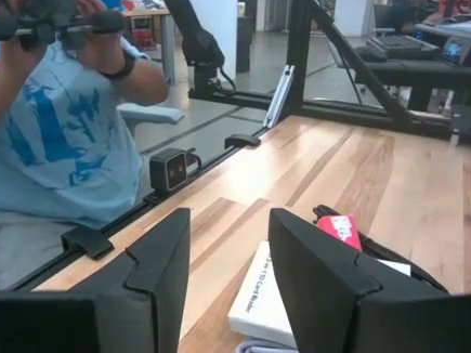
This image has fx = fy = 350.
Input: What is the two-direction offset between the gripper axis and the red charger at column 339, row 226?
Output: 0.122 metres to the right, 0.118 metres down
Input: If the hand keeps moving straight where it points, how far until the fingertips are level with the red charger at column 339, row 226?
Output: 0.190 metres
